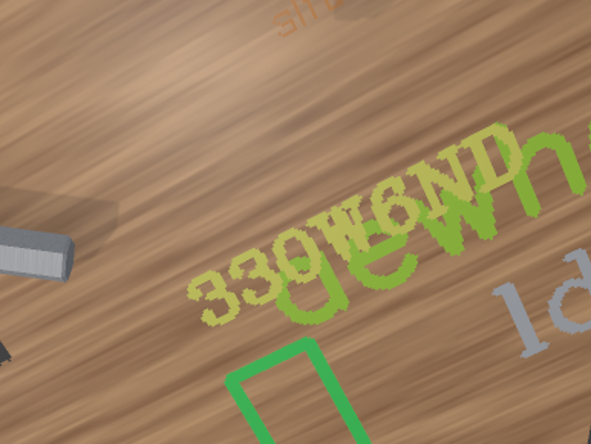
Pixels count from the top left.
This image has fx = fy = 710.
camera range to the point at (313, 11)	0.13 m
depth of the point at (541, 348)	0.15 m
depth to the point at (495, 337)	0.15 m
